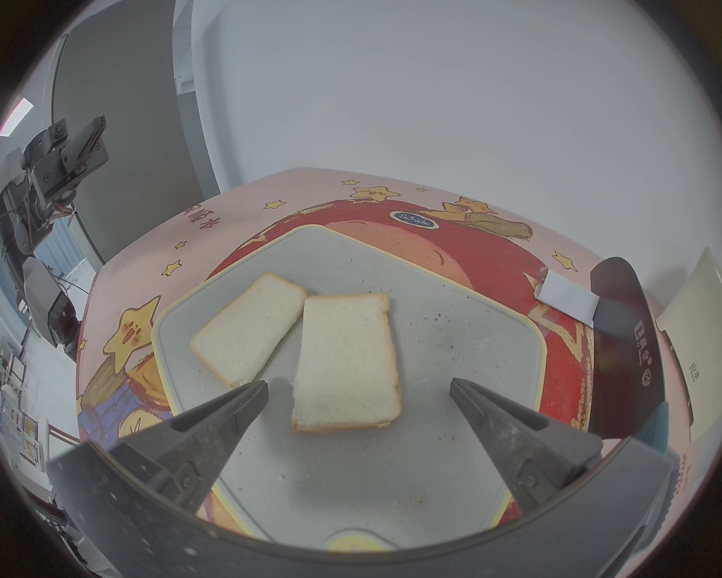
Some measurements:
Prompt: What's the depth to the spot at <398, 380>?
[a] 0.03 metres
[b] 0.10 metres
[c] 0.06 metres
Response: b

Prompt: Say whether the spot at <382, 415> is located less than 0.04 metres from the camera that shot this.
[a] No
[b] Yes
Response: a

Prompt: In this picture, how far from the camera is the spot at <358, 277>?
[a] 0.16 metres
[b] 0.27 metres
Response: a

Prompt: I'd like to know the distance between the spot at <480, 170> and the spot at <514, 416>.
[a] 0.21 metres
[b] 0.38 metres
Response: b

Prompt: depth of the spot at <514, 416>
[a] 0.03 metres
[b] 0.05 metres
[c] 0.02 metres
Response: b

